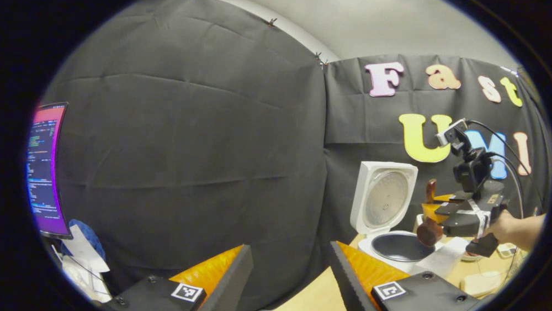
<question>How much further away from here is the point at [382, 147] than the point at [373, 209]?
1. 50 cm
2. 15 cm
3. 28 cm</question>
<answer>1</answer>
<question>Camera distance of the point at [353, 67]?
1. 121 cm
2. 1258 cm
3. 576 cm
4. 264 cm</question>
<answer>1</answer>
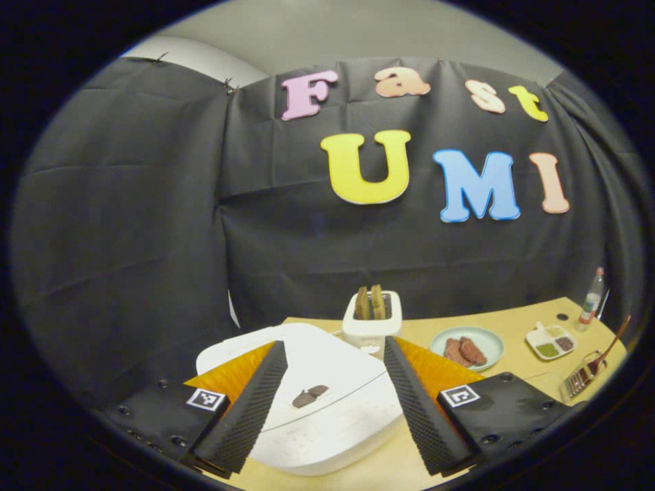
<question>Camera distance of the point at [375, 88]?
1. 104 cm
2. 74 cm
3. 147 cm</question>
<answer>2</answer>
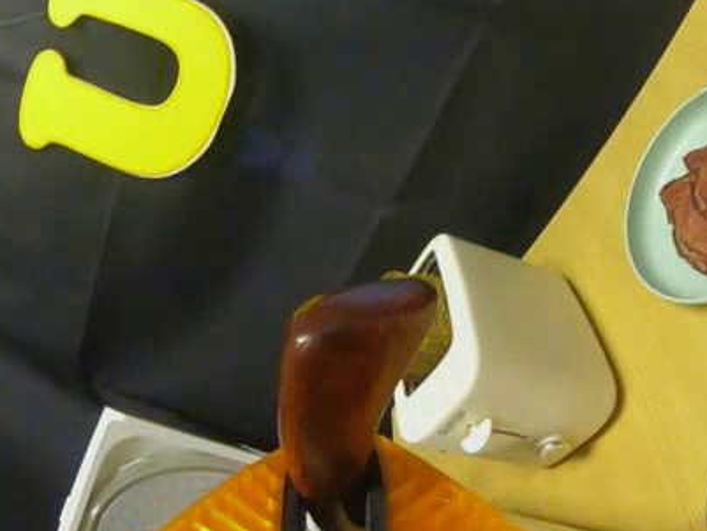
<question>Camera distance of the point at [617, 276]?
1. 122 cm
2. 54 cm
3. 81 cm
4. 184 cm</question>
<answer>2</answer>
